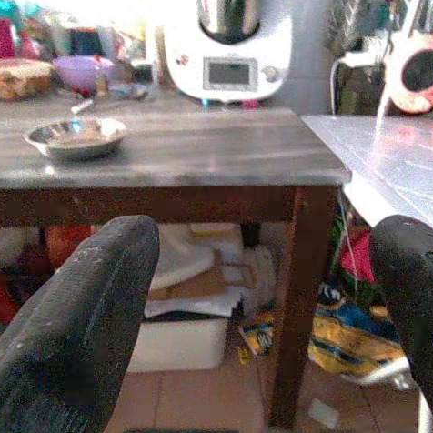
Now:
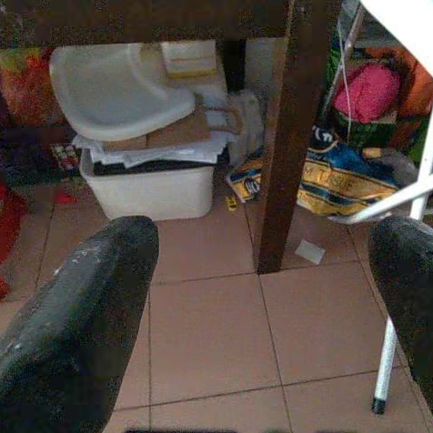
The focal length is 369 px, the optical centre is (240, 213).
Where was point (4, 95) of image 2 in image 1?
[48, 245]
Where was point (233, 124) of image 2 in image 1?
[248, 278]
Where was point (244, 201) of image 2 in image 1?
[256, 354]
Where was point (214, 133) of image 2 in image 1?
[229, 287]
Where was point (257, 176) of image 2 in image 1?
[269, 330]
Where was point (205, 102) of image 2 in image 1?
[223, 258]
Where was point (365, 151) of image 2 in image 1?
[372, 309]
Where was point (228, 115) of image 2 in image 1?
[244, 270]
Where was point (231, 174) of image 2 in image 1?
[244, 325]
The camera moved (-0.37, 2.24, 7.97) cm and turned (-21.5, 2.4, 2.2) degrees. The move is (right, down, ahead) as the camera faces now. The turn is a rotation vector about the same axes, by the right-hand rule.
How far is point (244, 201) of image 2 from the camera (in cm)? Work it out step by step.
Same point in image 1: (256, 354)
Lens distortion: small
Without the rotation = (256, 354) rotated by (21.5, -2.4, -2.2) degrees = (242, 209)
Parallax in y = 209 - 201 = 8 px, too small to triangulate
Depth: about 105.9 cm
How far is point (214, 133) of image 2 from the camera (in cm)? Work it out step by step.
Same point in image 1: (229, 287)
Lens distortion: small
Without the rotation = (229, 287) rotated by (21.5, -2.4, -2.2) degrees = (214, 148)
Parallax in y = 148 - 133 = 15 px
Pixels from centre = 148 - 213 = -65 px
Depth = (focal length * move down - pixels from centre * move ahead) / parallax = (369 * 2.24 - (-65) * 7.97) / 15 = (826.56 - (-518.05)) / 15 = 1344.61 / 15 = 89.6 cm
